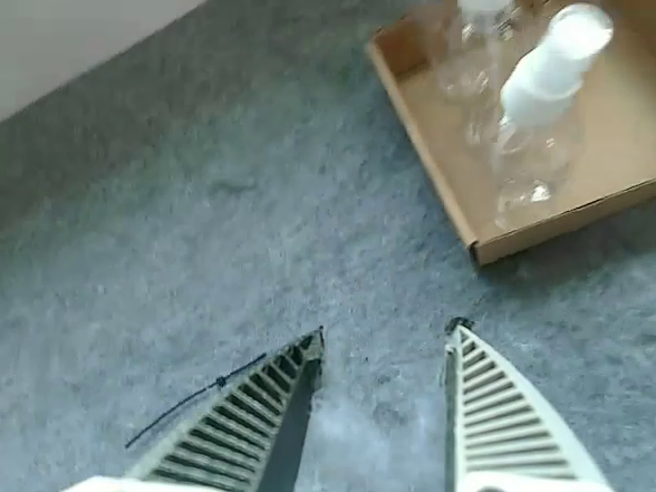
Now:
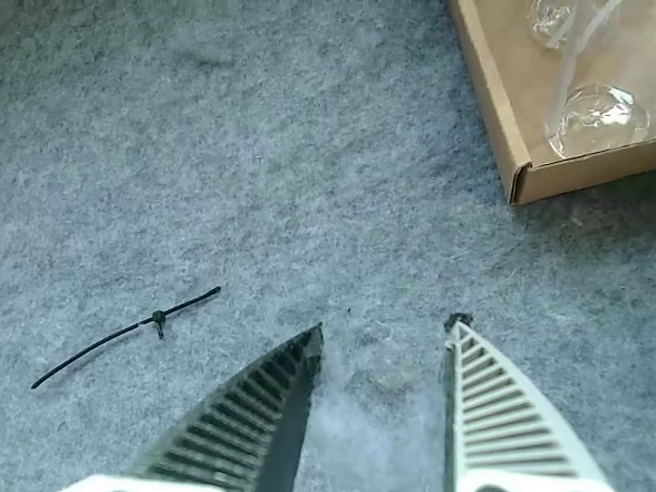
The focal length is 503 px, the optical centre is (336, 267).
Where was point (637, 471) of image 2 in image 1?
[596, 454]
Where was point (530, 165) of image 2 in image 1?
[477, 242]
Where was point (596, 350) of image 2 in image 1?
[553, 367]
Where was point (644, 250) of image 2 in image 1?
[575, 289]
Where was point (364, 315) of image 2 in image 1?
[378, 361]
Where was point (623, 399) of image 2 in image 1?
[578, 402]
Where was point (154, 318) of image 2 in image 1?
[217, 382]
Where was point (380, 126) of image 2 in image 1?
[371, 221]
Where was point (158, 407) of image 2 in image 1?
hidden
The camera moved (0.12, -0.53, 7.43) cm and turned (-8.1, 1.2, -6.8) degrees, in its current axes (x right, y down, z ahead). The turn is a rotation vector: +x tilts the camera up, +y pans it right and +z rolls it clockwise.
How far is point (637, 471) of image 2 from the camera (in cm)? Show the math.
In image 1: (596, 454)
Lens distortion: small
With the camera's turn undone = (596, 454) rotated by (8.1, -1.2, 6.8) degrees = (553, 402)
Disparity in x = 553 - 637 = -84 px
Pixels from centre = 553 - 336 = 217 px
Depth = (focal length · move right - pixels from centre · move ahead) / disparity = (503 · 0.12 - 217 · 7.43) / (-84) = (60.36 - 1612.31) / (-84) = -1551.95 / (-84) = 18.5 cm
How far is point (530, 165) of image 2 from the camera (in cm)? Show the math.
In image 1: (477, 242)
Lens distortion: small
With the camera's turn undone = (477, 242) rotated by (8.1, -1.2, 6.8) degrees = (474, 187)
Disparity in x = 474 - 530 = -56 px
Pixels from centre = 474 - 336 = 138 px
Depth = (focal length · move right - pixels from centre · move ahead) / disparity = (503 · 0.12 - 138 · 7.43) / (-56) = (60.36 - 1025.34) / (-56) = -964.98 / (-56) = 17.2 cm
